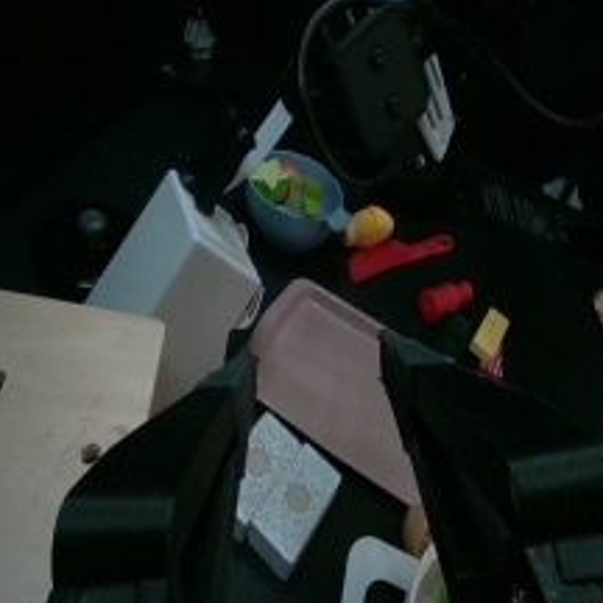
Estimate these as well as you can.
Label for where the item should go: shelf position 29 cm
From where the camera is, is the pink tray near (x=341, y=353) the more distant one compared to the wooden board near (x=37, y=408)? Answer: yep
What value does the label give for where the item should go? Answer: The label gives 29 cm as the shelf position.
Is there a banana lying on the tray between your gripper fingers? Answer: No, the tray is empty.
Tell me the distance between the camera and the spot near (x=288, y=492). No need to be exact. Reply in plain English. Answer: 0.33 meters, roughly.
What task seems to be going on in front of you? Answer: You seem to be handling or sorting toy kitchen items on a dark surface.
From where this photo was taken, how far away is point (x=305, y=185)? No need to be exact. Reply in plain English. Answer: Depth: 0.49 meters.
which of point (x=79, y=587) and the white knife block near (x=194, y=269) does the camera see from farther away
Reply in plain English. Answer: I think the white knife block near (x=194, y=269).
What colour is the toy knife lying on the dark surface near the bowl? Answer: Red
